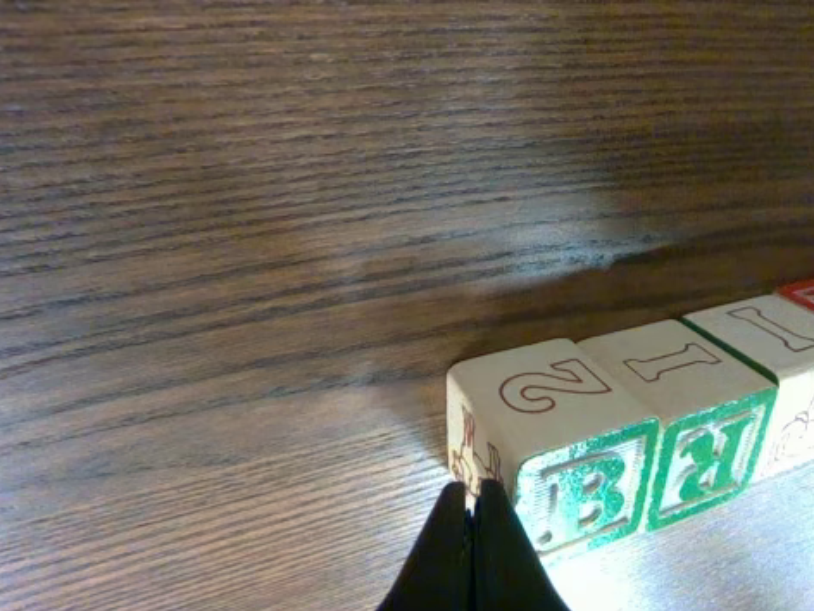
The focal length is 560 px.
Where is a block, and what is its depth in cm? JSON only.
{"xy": [707, 397], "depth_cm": 10.6}
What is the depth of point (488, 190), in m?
0.102
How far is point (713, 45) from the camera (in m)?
0.108
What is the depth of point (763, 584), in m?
0.227
